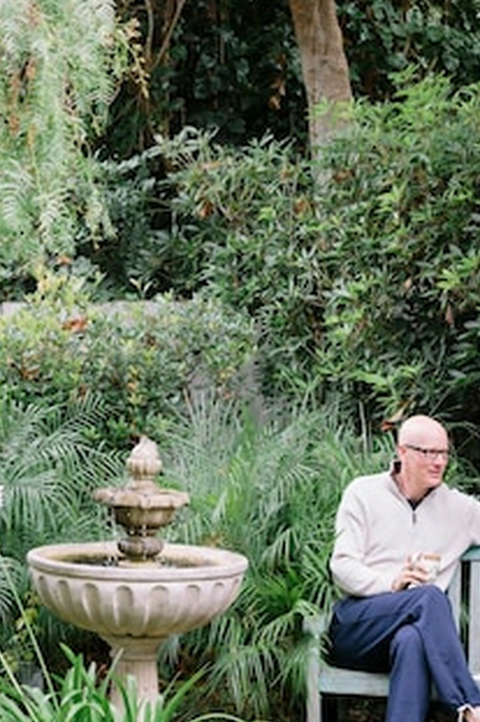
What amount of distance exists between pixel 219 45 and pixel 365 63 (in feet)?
2.72

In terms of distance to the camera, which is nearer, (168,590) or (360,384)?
(168,590)

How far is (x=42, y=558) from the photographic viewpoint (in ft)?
18.6

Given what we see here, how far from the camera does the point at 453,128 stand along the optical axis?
7.37 m

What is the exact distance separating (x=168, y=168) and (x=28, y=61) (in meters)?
5.26

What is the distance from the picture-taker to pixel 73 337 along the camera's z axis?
24.2ft

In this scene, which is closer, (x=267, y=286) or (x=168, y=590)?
(x=168, y=590)

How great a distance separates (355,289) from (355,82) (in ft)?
10.2

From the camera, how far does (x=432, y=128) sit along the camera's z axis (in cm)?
755

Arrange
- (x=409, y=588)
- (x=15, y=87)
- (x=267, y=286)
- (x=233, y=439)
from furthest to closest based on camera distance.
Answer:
1. (x=267, y=286)
2. (x=233, y=439)
3. (x=409, y=588)
4. (x=15, y=87)

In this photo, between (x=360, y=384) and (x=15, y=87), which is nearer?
(x=15, y=87)

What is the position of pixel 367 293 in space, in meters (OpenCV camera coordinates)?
(0.53, -0.28, 7.67)

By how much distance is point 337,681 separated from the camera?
591 centimetres

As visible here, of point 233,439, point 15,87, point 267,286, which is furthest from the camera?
point 267,286

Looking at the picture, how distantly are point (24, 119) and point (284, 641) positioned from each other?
2166 millimetres

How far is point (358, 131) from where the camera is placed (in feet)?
26.0

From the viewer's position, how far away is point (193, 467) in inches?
274

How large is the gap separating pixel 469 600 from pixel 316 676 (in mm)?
752

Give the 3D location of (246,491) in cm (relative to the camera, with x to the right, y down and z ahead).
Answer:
(2, 46, 663)

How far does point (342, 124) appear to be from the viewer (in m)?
9.20

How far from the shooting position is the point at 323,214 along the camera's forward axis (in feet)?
27.1

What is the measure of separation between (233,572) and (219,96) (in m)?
5.25

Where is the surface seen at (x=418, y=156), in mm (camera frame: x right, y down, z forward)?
(716, -816, 7423)
